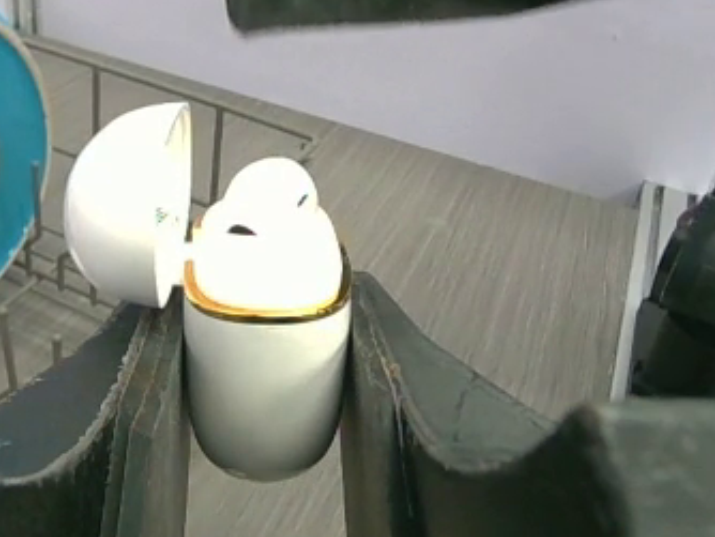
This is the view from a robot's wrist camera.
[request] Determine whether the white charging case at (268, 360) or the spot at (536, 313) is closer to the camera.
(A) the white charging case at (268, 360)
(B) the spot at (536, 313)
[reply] A
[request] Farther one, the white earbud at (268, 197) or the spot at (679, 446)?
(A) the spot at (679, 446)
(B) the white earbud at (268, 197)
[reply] B
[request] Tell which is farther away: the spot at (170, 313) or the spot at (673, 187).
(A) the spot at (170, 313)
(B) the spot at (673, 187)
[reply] B
